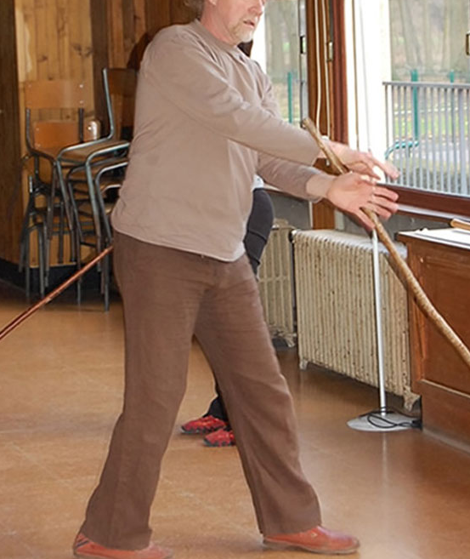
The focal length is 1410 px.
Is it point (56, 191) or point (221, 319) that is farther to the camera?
point (56, 191)

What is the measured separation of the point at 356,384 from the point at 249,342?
224cm

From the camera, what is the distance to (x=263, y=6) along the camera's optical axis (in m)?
3.66

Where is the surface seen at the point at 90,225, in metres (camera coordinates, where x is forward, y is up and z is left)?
(8.23, 0.31, 0.85)

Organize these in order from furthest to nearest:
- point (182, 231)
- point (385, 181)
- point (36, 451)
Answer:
point (385, 181) → point (36, 451) → point (182, 231)

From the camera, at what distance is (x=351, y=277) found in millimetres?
5681

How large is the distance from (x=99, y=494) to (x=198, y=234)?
74cm

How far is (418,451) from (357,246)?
3.68 ft

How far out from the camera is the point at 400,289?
5.35 m

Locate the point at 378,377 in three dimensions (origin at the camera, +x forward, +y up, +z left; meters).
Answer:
(5.53, -0.38, -0.56)

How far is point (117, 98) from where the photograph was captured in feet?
27.1

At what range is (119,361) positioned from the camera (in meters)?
6.48

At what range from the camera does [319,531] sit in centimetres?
381

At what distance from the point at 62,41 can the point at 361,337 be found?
383 cm

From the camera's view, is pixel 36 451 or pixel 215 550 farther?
pixel 36 451

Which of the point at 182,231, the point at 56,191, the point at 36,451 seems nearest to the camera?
the point at 182,231

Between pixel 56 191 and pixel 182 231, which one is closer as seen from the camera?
pixel 182 231

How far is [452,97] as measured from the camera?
5462 mm

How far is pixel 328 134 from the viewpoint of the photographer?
638 cm

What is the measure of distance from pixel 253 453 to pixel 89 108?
5.27 m

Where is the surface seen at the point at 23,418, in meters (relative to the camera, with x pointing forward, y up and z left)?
(5.48, -0.54, 0.82)

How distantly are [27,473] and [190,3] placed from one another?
179 cm

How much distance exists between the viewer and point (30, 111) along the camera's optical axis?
334 inches
